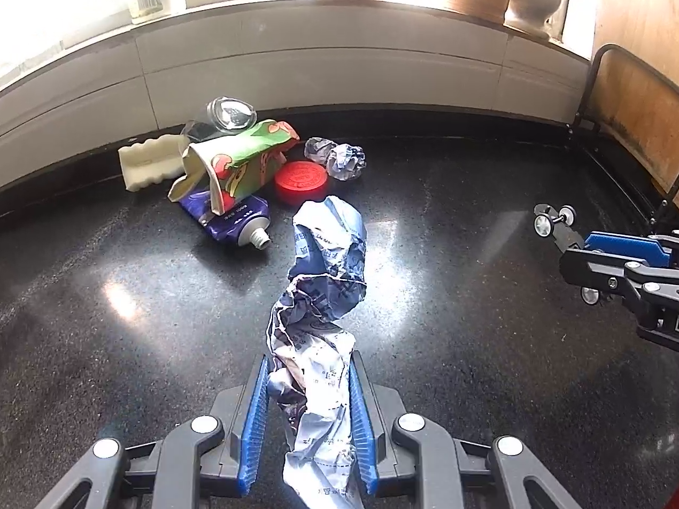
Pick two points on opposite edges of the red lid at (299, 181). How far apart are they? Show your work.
Physical span: about 5.0 cm
Edges: (275, 187), (327, 176)
Span in the image = sqrt((327 - 275)^2 + (187 - 176)^2) = 53 px
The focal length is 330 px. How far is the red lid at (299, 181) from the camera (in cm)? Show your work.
Distance from the camera = focal length * physical span / span in the image = 330 * 5.0 / 53 = 31.1 cm
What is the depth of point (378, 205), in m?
0.300
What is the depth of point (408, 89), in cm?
34.4
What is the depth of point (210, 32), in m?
0.258
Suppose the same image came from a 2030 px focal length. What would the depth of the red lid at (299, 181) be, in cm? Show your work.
Distance from the camera = focal length * physical span / span in the image = 2030 * 5.0 / 53 = 191.5 cm
